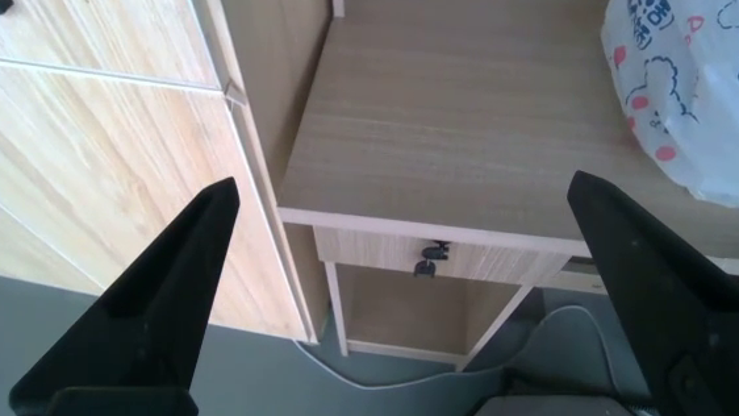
closer to camera (the bag @ (712, 82) vs the point at (316, 112)) = bag @ (712, 82)
the point at (589, 333) distance from lens (centimeters) = 109
the point at (570, 161) camera range (centimeters) = 48
the point at (218, 382) camera range (centimeters) = 100
depth of the point at (547, 179) (centimeters) = 46
nearest to cam (the point at (305, 124)|the point at (734, 360)) = point at (734, 360)
